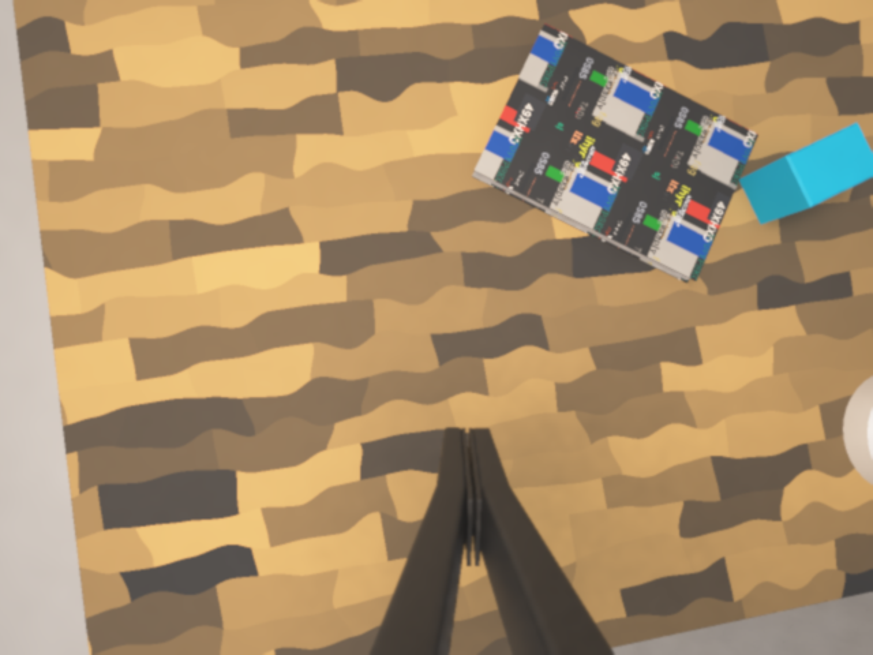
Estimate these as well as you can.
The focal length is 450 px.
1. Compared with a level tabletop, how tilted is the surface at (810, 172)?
Approximately 0 deg
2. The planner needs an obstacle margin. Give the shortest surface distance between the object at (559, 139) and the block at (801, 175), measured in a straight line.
Approximately 0.4 cm
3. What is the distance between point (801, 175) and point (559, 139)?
Approximately 15.2 cm
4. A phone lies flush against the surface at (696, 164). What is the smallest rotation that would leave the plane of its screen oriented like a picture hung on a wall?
Approximately 90 deg
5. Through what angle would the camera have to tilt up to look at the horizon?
Approximately 85 deg
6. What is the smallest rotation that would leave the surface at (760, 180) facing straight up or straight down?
Approximately 90 deg
